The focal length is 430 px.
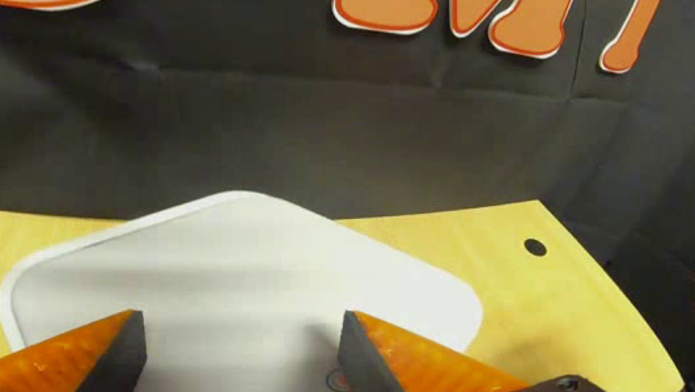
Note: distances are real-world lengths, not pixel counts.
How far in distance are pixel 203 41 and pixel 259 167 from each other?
22.9 centimetres

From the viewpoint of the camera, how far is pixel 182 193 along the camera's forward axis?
0.560 m

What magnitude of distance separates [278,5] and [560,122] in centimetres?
59.2

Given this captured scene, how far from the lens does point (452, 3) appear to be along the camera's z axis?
417 millimetres

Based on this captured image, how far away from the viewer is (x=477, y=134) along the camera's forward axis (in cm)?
64.6

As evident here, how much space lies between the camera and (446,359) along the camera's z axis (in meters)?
0.121

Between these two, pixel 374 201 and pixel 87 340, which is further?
pixel 374 201

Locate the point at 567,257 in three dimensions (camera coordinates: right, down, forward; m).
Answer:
(0.507, 0.177, 0.859)

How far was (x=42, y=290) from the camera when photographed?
20.0 cm

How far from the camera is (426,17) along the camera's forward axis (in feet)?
1.392

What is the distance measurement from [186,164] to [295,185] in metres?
0.168

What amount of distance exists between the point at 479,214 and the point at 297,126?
21.42 inches

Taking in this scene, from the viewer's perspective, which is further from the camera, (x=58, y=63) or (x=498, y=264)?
(x=498, y=264)

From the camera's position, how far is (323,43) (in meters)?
0.419

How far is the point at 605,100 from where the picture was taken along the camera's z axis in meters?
0.719

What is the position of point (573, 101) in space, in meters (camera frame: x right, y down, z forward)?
(0.425, -0.167, 0.674)

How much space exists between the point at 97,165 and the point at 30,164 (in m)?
0.097

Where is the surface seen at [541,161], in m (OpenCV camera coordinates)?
(0.404, -0.060, 0.803)

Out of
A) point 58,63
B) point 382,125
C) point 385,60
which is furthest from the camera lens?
point 382,125

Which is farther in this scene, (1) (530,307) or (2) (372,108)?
(1) (530,307)

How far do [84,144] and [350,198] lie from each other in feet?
1.368

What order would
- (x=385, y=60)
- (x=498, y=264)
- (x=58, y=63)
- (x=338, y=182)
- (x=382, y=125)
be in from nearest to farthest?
1. (x=58, y=63)
2. (x=385, y=60)
3. (x=382, y=125)
4. (x=338, y=182)
5. (x=498, y=264)

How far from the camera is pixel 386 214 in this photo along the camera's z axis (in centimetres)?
77.2
